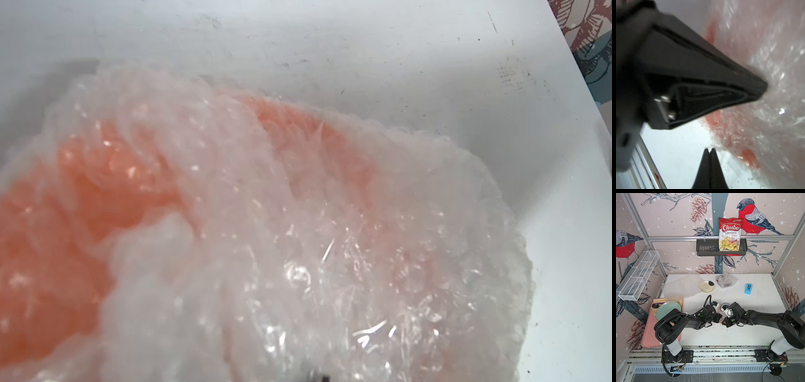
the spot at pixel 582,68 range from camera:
506mm
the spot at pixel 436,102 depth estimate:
211mm
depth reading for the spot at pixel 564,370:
200mm
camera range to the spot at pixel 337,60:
170mm
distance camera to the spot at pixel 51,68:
99mm
